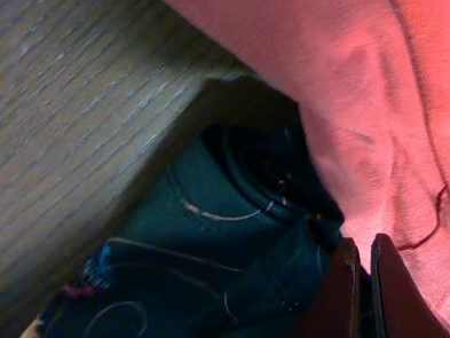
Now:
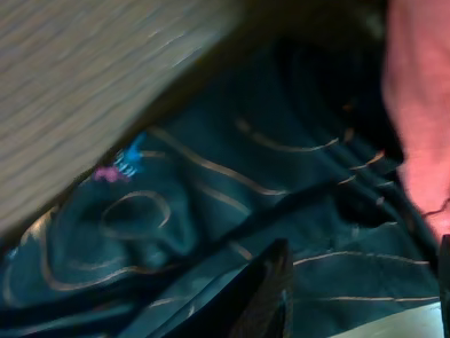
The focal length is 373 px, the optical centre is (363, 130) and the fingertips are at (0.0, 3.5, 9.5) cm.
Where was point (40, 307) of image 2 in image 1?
out of view
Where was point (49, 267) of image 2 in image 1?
out of view
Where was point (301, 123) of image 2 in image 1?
[243, 196]
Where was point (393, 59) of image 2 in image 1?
[310, 141]
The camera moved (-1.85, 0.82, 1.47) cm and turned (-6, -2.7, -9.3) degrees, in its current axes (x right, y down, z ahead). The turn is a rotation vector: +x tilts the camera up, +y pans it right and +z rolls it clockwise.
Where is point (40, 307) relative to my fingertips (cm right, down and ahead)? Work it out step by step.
In image 1: out of view, so can't triangulate
Depth ≈ 14.4 cm
Right of the camera = (x − centre x) × depth / focal length = (40 − 363) × 14.4 / 373 = -12.5 cm
Down from the camera = (y − centre y) × depth / focal length = (307 − 130) × 14.4 / 373 = 6.8 cm
From the fingertips = (right, down, depth) − fingertips = (-12.5, 6.8, 14.4) − (0.0, 3.5, 9.5) = (-12.5, 3.3, 4.9) cm
Between the fingers? no
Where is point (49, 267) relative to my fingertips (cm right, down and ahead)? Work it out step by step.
In image 1: out of view, so can't triangulate
Depth ≈ 13.9 cm
Right of the camera = (x − centre x) × depth / focal length = (49 − 363) × 13.9 / 373 = -11.7 cm
Down from the camera = (y − centre y) × depth / focal length = (267 − 130) × 13.9 / 373 = 5.1 cm
From the fingertips = (right, down, depth) − fingertips = (-11.7, 5.1, 13.9) − (0.0, 3.5, 9.5) = (-11.7, 1.6, 4.4) cm
Between the fingers? no
